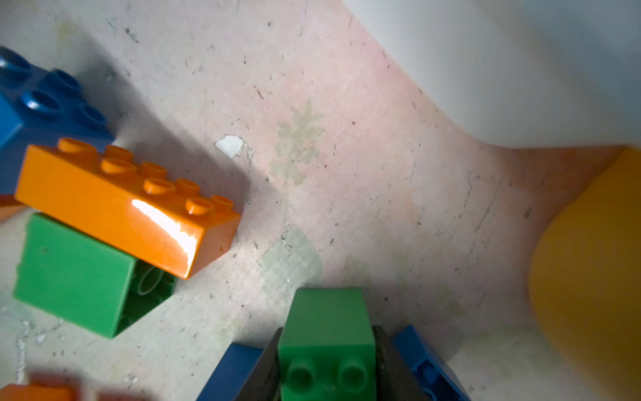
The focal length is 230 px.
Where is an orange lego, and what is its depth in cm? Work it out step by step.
Location: (152, 216)
Endpoints: (107, 243), (145, 162)
Apparent size = sqrt((145 - 107)**2 + (243 - 162)**2) = 89 px
Actual size ~ 3.3 cm
Depth = focal length * actual size / apparent size = 230 * 3.3 / 89 = 8.5 cm
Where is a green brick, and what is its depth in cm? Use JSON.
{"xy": [81, 280], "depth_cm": 8.2}
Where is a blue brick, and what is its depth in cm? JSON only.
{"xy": [437, 379], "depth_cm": 9.7}
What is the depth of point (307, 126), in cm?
10.2
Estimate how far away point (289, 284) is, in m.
0.111
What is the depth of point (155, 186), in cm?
8.1
